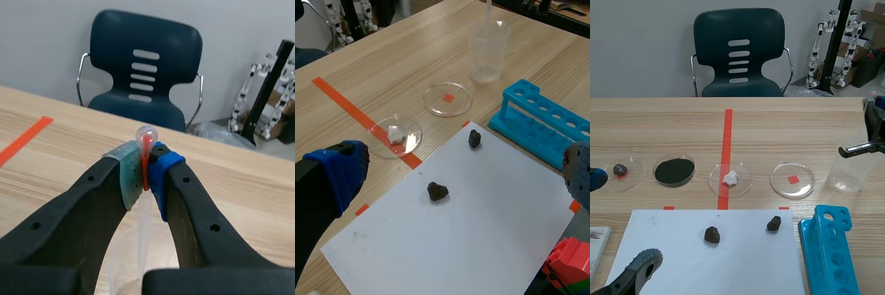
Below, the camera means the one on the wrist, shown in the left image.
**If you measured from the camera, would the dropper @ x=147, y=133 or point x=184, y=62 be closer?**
The dropper @ x=147, y=133, it seems.

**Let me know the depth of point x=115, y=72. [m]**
Its depth is about 1.067 m.

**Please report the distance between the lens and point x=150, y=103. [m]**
1.148 m.

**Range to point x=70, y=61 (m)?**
That's 1.096 m.

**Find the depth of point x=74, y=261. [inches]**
About 3.0 in from the camera.

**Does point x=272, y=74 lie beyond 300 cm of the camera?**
No

